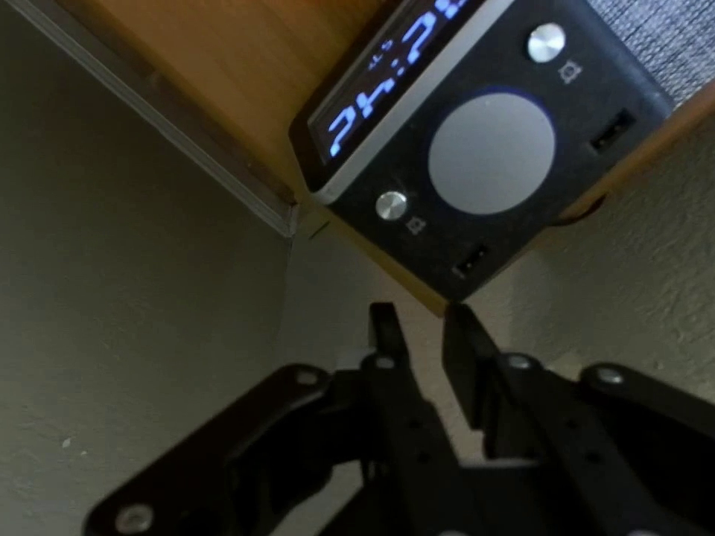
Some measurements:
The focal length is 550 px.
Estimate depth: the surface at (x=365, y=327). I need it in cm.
about 50.9 centimetres
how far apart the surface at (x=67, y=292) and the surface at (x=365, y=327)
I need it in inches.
about 10.1 inches
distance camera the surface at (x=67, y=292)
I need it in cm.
about 43.1 centimetres
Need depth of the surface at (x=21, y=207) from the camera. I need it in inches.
about 17.6 inches
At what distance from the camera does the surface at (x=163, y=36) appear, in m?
about 0.215 metres
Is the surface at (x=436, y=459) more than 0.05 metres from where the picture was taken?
yep
